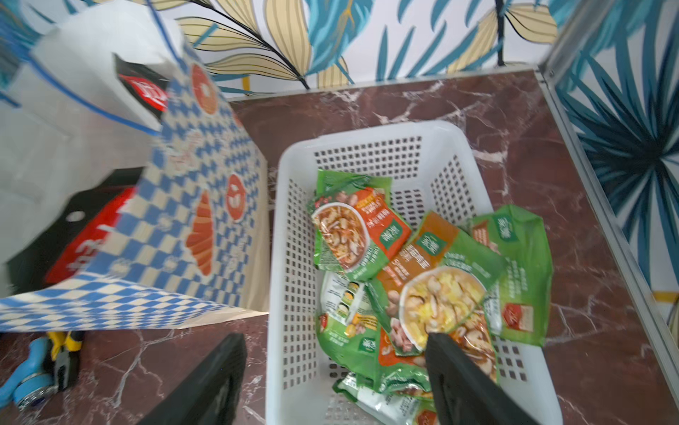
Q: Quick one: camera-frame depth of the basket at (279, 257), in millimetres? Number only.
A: 298
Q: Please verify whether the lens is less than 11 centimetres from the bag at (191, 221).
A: No.
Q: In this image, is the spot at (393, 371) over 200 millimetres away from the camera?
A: Yes.
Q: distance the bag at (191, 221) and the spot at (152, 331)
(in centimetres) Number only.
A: 31.2
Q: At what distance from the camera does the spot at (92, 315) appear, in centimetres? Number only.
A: 18.9
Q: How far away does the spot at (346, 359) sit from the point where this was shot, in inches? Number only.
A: 11.7
